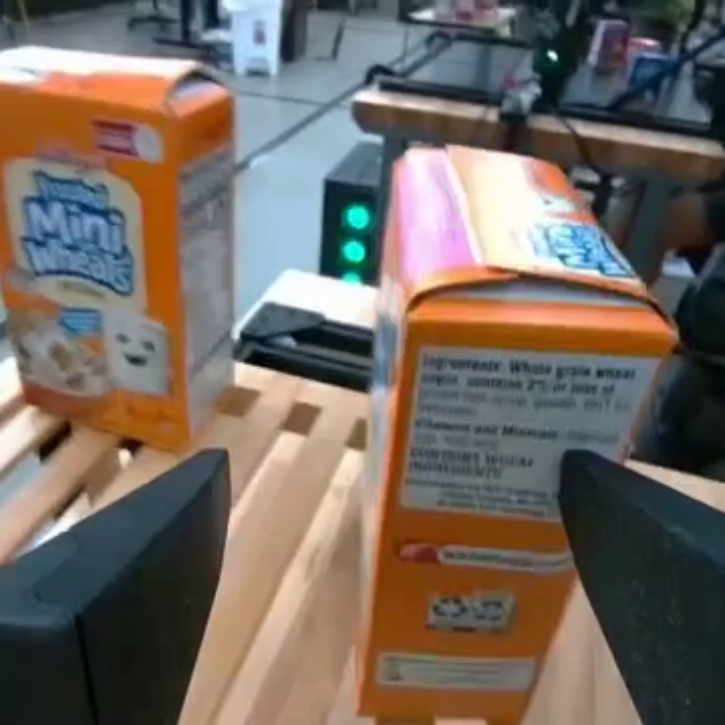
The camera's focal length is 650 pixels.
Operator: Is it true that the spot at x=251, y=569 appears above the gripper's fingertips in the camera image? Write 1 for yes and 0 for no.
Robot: 0
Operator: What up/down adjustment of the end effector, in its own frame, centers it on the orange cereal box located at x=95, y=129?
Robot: up by 5.6 cm
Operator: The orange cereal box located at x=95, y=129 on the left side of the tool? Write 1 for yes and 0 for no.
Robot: 1
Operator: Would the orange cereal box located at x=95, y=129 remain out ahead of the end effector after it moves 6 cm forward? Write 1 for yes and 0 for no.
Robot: 1
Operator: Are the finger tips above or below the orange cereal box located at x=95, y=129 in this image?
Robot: below
